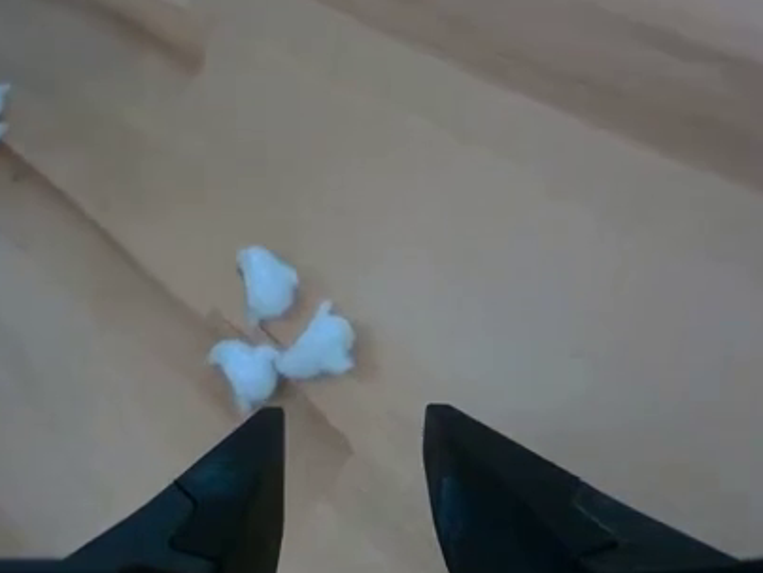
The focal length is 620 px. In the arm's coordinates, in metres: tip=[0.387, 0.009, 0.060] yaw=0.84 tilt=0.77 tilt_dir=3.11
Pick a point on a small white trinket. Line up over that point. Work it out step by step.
Small white trinket: pixel (244, 362)
Spot straight below the gripper: (473, 434)
Gap right in the image ≈ -0.068 m
Gap up in the image ≈ 0.024 m
Image right, in the arm's axes = (cos(yaw), sin(yaw)) = (cos(0.84), sin(0.84)) = (0.667, 0.745)
Image up, in the arm's axes = (-sin(yaw), cos(yaw)) = (-0.745, 0.667)
Move = gap right × image right + gap up × image up = -0.068 × (0.667, 0.745) + 0.024 × (-0.745, 0.667) = (-0.063, -0.035) m
New position = tip + move = (0.387, 0.009) + (-0.063, -0.035) = (0.324, -0.026) m
Distance to move = √((-0.063)² + (-0.035)²) = 0.072 m
Lined up before moving (within 0.02 m)? 0.072 ≥ 0.02, so no
